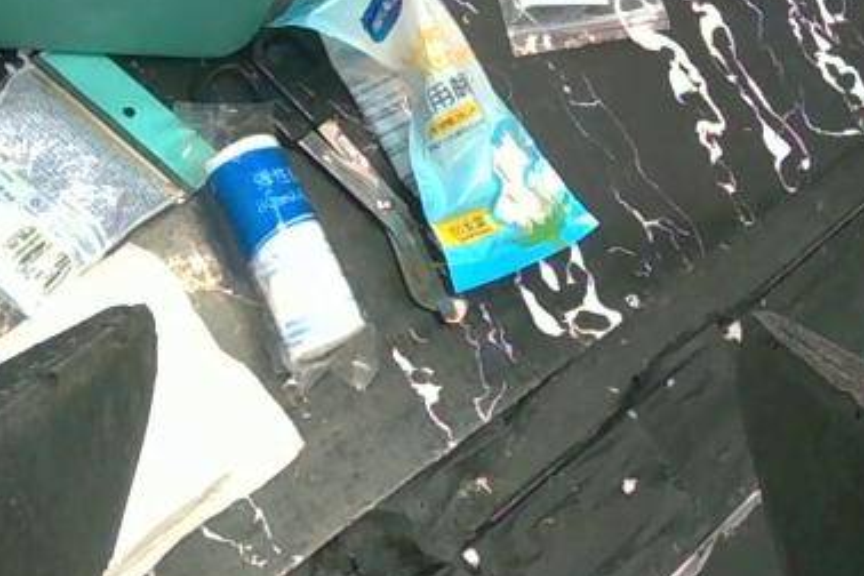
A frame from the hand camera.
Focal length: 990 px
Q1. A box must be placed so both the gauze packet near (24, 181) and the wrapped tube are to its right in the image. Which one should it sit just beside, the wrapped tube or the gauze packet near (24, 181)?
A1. the gauze packet

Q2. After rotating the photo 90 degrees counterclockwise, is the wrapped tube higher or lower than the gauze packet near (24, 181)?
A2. higher

